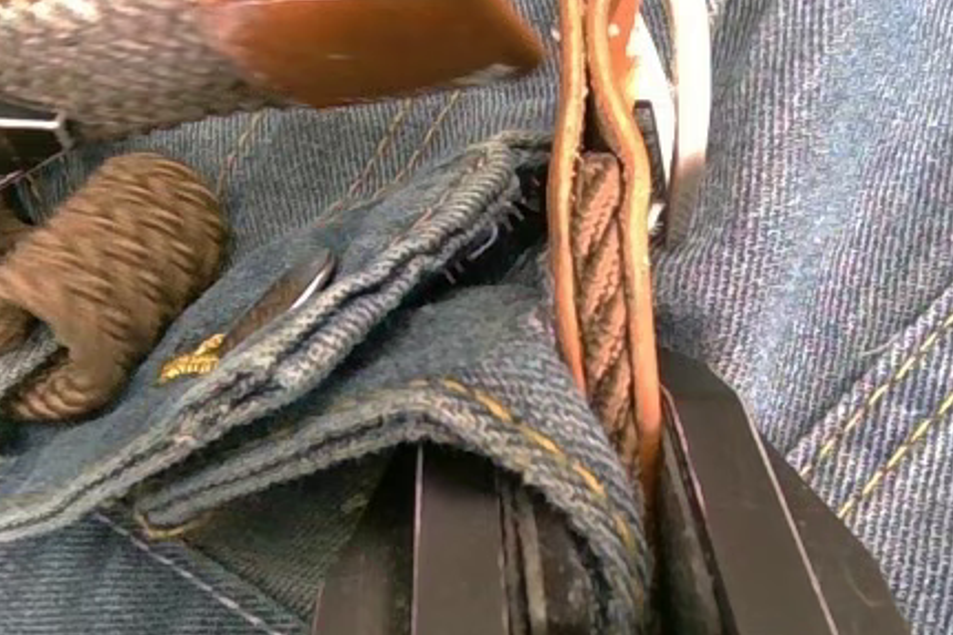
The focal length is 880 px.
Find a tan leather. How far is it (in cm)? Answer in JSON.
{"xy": [328, 18], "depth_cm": 9.4}
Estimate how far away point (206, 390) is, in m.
0.076
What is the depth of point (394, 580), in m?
0.061
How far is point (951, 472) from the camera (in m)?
0.091
